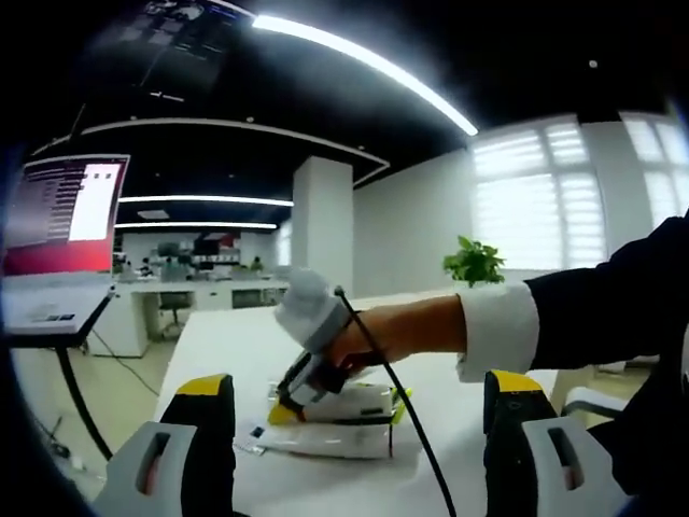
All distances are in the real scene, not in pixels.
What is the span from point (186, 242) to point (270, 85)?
399.7 centimetres

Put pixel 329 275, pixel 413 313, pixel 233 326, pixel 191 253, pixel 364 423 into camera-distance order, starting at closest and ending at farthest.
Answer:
pixel 413 313
pixel 364 423
pixel 233 326
pixel 329 275
pixel 191 253

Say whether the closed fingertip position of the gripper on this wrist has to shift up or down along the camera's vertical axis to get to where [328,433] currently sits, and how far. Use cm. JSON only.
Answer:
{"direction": "down", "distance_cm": 13.2}

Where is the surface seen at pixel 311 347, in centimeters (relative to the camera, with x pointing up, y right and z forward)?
(-8.0, -4.7, 23.2)

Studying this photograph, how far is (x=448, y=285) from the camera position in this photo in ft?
9.185

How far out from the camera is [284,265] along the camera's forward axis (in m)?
4.926

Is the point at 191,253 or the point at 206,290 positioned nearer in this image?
the point at 206,290

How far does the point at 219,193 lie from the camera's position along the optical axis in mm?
3912

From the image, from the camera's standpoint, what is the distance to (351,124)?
248.3 centimetres

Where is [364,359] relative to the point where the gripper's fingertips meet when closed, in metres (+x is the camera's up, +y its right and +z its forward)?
(-0.052, 0.013, 0.133)

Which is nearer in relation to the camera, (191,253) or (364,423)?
(364,423)

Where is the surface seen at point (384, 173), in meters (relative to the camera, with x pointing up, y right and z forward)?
(1.721, 0.519, 3.722)

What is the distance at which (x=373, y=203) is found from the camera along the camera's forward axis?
157.44 inches

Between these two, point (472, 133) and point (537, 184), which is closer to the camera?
point (537, 184)

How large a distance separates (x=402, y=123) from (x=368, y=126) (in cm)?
43.7

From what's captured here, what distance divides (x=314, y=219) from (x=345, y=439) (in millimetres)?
2965

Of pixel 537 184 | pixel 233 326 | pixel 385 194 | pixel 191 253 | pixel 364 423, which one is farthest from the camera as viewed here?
pixel 191 253

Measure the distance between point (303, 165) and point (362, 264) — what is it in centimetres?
204.6

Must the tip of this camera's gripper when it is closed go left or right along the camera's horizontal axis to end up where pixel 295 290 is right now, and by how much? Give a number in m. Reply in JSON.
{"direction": "left", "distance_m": 0.057}

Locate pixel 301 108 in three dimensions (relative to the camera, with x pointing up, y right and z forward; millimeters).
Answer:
(1891, -615, 2087)

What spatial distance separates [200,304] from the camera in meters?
1.933

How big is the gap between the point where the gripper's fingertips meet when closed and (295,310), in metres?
0.121

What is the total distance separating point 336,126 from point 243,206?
3176 mm

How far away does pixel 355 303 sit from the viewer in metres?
1.259

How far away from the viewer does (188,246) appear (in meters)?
4.093

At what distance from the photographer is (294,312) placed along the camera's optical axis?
0.230 metres

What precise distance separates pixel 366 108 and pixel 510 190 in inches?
75.76
